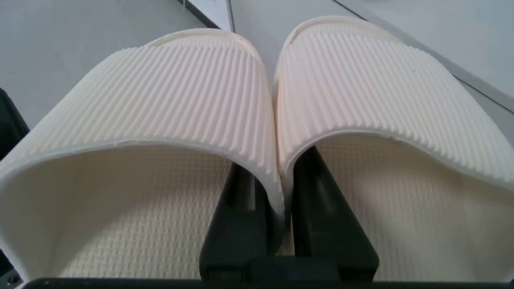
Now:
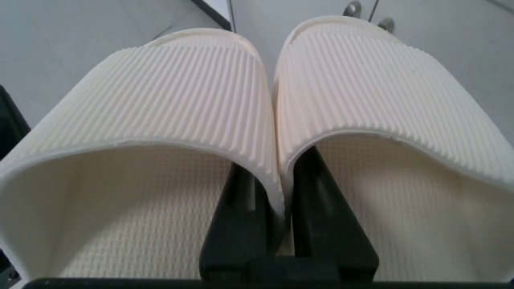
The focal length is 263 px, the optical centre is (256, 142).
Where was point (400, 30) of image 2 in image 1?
hidden
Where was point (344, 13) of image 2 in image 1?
hidden
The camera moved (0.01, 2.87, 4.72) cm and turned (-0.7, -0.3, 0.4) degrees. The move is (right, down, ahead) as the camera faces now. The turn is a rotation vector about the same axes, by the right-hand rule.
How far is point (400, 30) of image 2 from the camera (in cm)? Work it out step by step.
Same point in image 1: hidden, so can't triangulate
Depth by eye ≈ 29.5 cm
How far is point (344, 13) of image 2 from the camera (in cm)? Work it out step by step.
Same point in image 1: hidden, so can't triangulate
Depth by eye ≈ 33.7 cm
